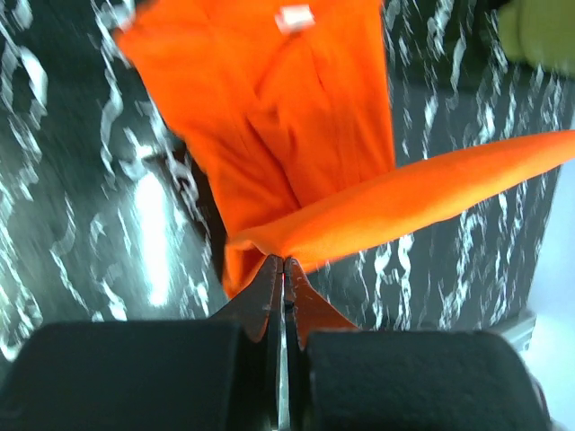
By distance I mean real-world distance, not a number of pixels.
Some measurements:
How far is it from the point at 323,95 over to the point at 110,249? Answer in a sentence.
I get 0.213 m.
How far is the point at 146,254 away from the point at 323,13? Tell me briefly.
Somewhere around 0.241 m.
the point at 546,93 or the point at 377,20 nearer to camera
Tell me briefly.
The point at 377,20.
How far do you reckon the point at 546,93 is from the point at 377,20? Answer in a sentence.
It's about 0.386 m.
Which one is closer to the lens, the point at 125,180 or the point at 323,95, in this image? Answer in a sentence.
That's the point at 125,180.
Along the viewing direction, how far away is the point at 323,13? Answer in a sentence.
It's about 0.285 m away.
What depth does the camera see the point at 146,254 at? Answer in a sentence.
The point at 146,254 sits about 0.271 m away.
distance camera the point at 110,249
Tell me briefly.
Maybe 0.256 m.
